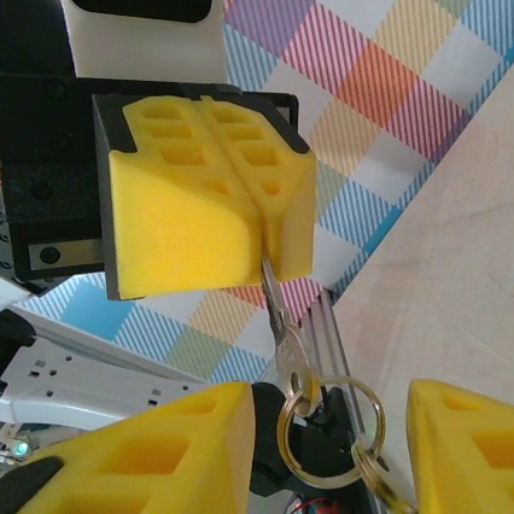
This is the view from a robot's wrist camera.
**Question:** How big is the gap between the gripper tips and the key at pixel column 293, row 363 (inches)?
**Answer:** approx 0.4 inches

